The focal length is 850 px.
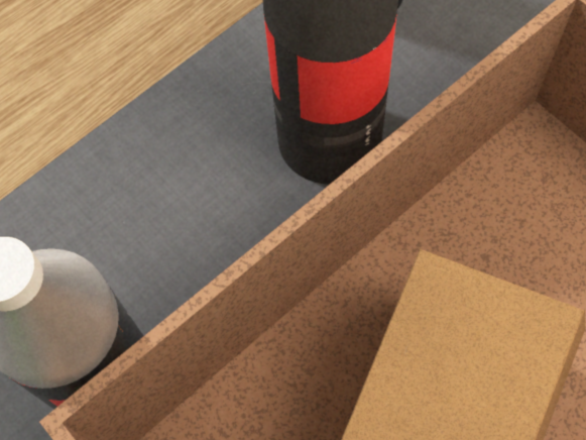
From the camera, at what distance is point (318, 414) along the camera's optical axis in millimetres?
532

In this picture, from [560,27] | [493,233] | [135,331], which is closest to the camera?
[135,331]

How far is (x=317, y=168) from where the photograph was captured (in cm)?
58.2

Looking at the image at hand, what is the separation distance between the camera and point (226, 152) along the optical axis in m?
0.61

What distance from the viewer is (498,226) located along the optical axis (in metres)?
0.58

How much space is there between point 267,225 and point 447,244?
12.5 cm

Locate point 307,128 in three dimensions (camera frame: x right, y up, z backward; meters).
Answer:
(0.009, 0.058, -0.537)

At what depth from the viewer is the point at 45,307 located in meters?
0.39

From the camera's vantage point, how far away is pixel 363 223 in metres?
0.54

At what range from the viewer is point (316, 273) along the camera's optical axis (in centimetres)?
54.3

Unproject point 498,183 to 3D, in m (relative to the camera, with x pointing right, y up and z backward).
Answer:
(0.146, 0.026, -0.594)

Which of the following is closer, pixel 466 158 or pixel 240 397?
pixel 240 397

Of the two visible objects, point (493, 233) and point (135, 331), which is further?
point (493, 233)

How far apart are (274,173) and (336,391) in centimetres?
16.3

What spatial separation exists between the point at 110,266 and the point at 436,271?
0.24 meters

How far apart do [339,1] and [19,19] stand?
156.7 centimetres

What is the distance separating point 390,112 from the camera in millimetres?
624
